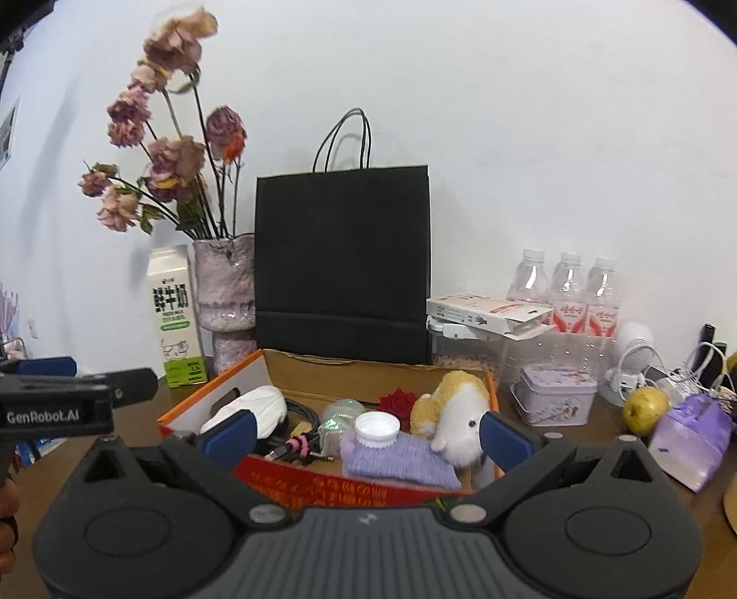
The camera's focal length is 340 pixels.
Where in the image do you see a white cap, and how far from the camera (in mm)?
column 377, row 428, 300 millimetres
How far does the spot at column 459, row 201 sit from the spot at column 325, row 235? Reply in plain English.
Around 215 millimetres, point to point.
